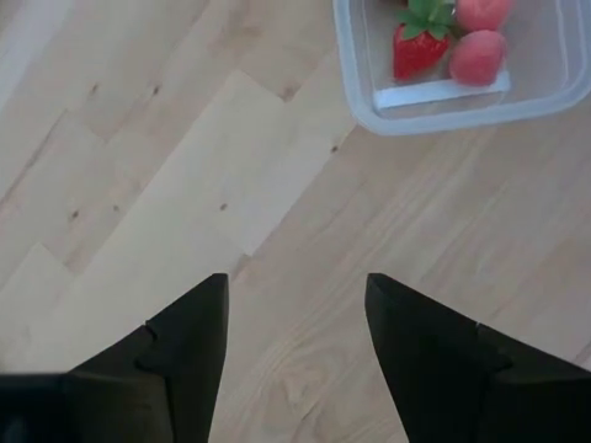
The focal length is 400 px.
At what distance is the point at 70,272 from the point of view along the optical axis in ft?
0.94

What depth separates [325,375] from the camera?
260 millimetres

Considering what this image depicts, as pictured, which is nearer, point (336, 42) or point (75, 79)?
point (336, 42)

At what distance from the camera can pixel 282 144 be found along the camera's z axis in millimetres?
272

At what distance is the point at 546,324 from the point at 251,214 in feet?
0.63

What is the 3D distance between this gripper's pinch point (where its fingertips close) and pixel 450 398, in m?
0.05

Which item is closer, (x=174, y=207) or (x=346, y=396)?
(x=346, y=396)

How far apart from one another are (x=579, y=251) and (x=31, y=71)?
1.326 ft

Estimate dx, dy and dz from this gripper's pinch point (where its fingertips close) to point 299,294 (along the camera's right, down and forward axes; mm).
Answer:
(1, 28, 155)

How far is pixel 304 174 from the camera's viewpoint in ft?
0.88

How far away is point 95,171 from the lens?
0.944ft

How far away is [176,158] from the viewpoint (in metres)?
0.28

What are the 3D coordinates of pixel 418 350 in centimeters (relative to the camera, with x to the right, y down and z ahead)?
(2.4, 2.5, 8.0)

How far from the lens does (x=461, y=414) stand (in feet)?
0.22

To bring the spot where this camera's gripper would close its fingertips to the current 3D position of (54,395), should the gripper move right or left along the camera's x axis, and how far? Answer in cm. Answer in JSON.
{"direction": "left", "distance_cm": 2.2}

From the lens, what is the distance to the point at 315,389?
0.855 feet

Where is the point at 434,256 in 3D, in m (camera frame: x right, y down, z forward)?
(0.086, 0.022, 0.256)

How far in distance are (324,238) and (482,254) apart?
9.7 centimetres

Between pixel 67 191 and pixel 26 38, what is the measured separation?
0.13m

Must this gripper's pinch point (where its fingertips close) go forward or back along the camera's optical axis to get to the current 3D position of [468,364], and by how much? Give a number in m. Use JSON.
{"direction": "back", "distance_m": 0.045}

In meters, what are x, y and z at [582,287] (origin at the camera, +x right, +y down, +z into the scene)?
(0.169, 0.039, 0.246)

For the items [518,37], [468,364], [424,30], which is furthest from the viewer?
[518,37]

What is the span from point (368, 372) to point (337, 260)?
7.4 centimetres

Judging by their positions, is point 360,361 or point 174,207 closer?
point 360,361

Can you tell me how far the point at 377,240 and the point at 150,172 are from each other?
0.17 meters

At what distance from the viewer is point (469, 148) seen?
25.8 cm

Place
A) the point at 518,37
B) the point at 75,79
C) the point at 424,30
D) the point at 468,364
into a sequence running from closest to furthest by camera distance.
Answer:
the point at 468,364
the point at 424,30
the point at 518,37
the point at 75,79
